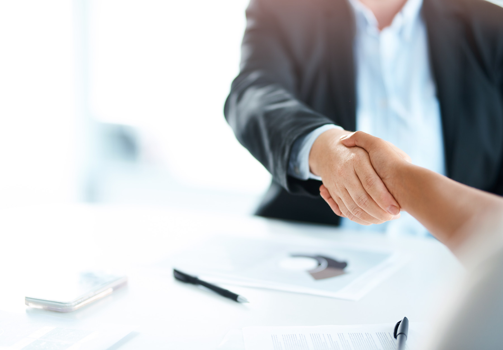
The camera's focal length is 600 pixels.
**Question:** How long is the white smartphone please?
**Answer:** roughly 128 mm

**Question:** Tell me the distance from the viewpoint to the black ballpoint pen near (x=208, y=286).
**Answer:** roughly 766 mm

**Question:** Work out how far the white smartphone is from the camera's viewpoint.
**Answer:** roughly 734 mm

